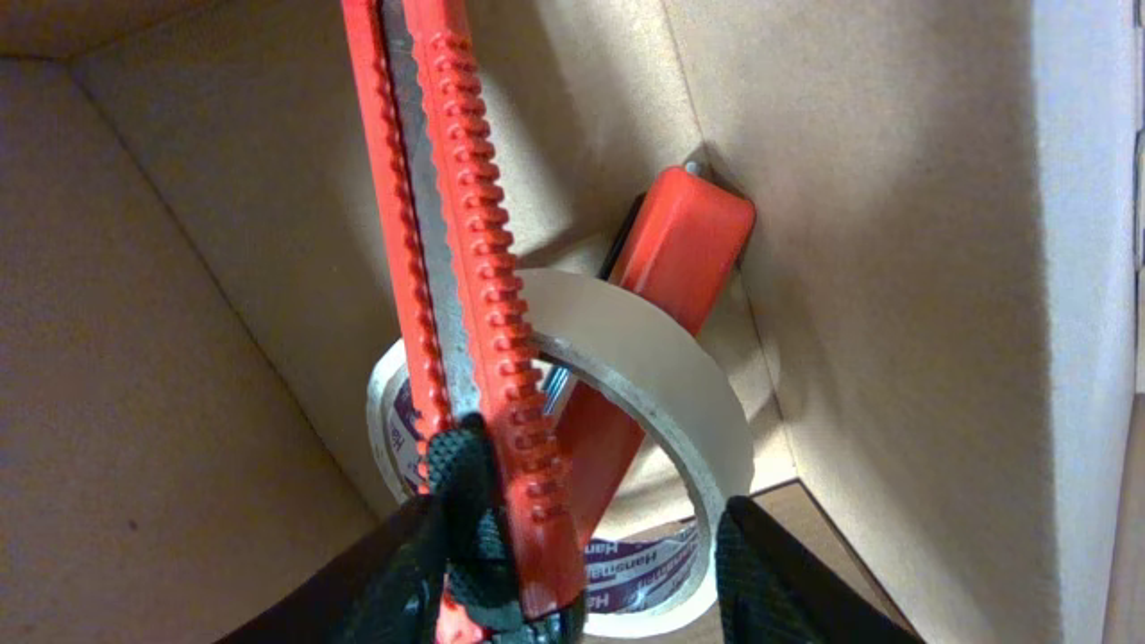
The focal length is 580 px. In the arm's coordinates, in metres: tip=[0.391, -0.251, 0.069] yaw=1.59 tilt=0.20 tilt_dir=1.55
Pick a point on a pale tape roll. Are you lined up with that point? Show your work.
Pale tape roll: pixel (605, 333)
Going straight down, the gripper lands at: (573, 526)
Error right in the image ≈ 0.010 m
Error up in the image ≈ 0.027 m
Image right, in the arm's axes = (cos(yaw), sin(yaw)) = (cos(1.59), sin(1.59)) = (-0.019, 1.000)
Image up, in the arm's axes = (-sin(yaw), cos(yaw)) = (-1.000, -0.019)
Move = error right * image right + error up * image up = 0.010 * (-0.019, 1.000) + 0.027 * (-1.000, -0.019) = (-0.027, 0.009) m
New position = tip + move = (0.391, -0.251) + (-0.027, 0.009) = (0.364, -0.242) m
Length of the move = sqrt((-0.027)^2 + 0.009^2) = 0.028 m
Lined up (within 0.02 m)? 0.028 >= 0.02, so no
